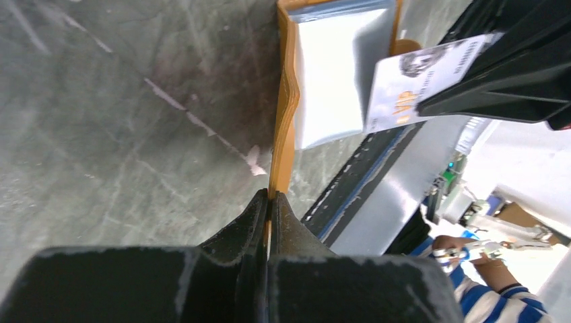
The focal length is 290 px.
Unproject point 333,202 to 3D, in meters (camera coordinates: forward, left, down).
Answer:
(0.339, -0.057, 0.045)

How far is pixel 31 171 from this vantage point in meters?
0.112

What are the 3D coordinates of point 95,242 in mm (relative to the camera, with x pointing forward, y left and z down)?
(147, 97, 41)

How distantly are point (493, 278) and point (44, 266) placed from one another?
1.333 m

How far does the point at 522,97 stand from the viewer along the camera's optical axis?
0.172 meters

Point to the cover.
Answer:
[285,114]

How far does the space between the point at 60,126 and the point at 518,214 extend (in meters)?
2.626

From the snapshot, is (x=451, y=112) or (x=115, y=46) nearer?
(x=115, y=46)

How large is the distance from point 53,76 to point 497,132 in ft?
6.054

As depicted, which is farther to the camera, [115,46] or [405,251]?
[405,251]

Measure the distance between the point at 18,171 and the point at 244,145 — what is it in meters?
0.110

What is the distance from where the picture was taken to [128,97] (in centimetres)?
12.3

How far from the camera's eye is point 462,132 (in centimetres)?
67.9

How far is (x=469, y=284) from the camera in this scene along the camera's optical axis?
3.382 feet

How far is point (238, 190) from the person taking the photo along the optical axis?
0.679 ft

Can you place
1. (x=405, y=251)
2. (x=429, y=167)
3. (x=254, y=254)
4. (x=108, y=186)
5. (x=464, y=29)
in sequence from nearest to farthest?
(x=254, y=254) → (x=108, y=186) → (x=464, y=29) → (x=429, y=167) → (x=405, y=251)

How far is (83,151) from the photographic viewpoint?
12.1 centimetres

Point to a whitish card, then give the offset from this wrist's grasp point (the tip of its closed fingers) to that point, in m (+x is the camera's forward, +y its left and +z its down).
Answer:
[417, 83], offset (0.020, -0.084, -0.064)

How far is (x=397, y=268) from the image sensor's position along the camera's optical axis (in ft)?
0.106
